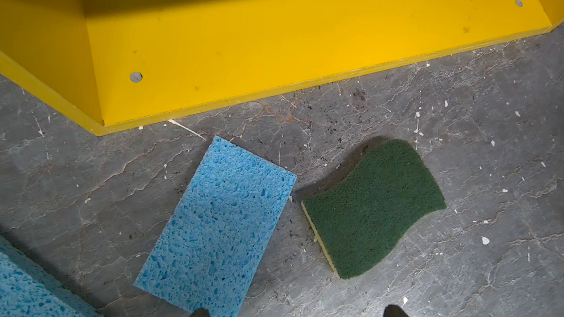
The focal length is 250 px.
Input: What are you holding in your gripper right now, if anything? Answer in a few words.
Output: Nothing, it's empty.
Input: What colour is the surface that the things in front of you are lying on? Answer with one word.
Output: Grey
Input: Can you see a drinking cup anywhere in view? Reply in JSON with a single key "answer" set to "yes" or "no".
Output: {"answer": "no"}
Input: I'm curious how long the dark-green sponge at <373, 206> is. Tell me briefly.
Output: Around 11.5 centimeters long.
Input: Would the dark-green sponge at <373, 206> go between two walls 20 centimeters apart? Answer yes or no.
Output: Yes.
